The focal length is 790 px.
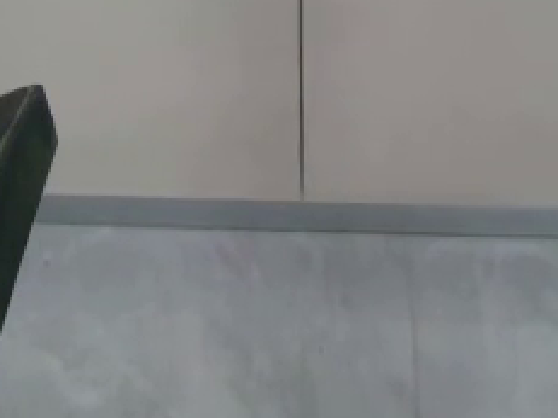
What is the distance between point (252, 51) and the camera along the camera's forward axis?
2.261 feet

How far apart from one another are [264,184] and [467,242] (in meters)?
0.281

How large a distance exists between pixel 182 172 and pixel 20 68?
0.194m

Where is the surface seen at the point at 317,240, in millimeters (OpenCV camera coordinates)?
(46, 36, 960)

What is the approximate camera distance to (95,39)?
0.686m

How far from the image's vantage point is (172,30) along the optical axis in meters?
0.675

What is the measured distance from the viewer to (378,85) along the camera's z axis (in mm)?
716

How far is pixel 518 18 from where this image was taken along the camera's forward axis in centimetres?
64.9

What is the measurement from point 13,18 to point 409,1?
0.341 metres

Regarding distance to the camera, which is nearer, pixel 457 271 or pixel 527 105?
pixel 527 105

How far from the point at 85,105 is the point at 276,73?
0.616 feet

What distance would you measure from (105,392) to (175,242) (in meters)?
0.203

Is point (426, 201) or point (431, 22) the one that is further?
point (426, 201)

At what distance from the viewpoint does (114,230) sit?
97.3 centimetres

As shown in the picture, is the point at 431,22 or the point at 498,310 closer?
the point at 431,22

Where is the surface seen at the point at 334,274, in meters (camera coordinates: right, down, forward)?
(0.064, 0.074, 0.931)

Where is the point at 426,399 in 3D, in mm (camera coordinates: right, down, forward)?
(151, 195, 825)

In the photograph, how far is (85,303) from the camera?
2.985ft

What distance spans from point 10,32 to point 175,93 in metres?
0.154

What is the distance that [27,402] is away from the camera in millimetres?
831

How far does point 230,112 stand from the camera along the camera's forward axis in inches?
29.44
